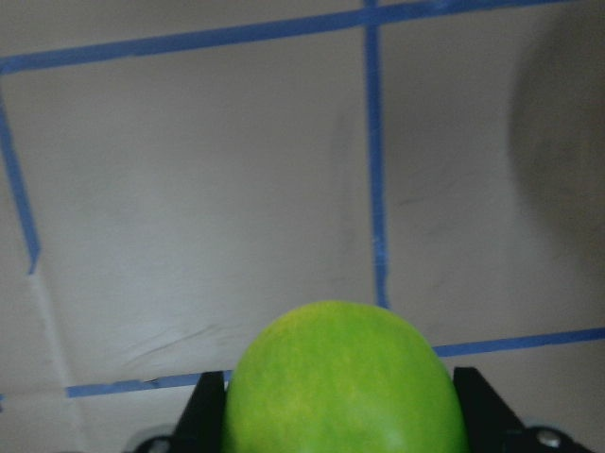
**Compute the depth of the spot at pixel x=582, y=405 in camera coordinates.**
Looks like 347 millimetres.

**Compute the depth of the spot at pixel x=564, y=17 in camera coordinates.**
Looks like 270 millimetres.

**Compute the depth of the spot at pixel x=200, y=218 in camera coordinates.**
Looks like 303 millimetres.

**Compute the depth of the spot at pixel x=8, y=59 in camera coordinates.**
Looks like 274 millimetres.

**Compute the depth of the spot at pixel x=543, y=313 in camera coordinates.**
Looks like 324 millimetres.

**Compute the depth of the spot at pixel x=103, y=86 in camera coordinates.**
Looks like 279 millimetres.

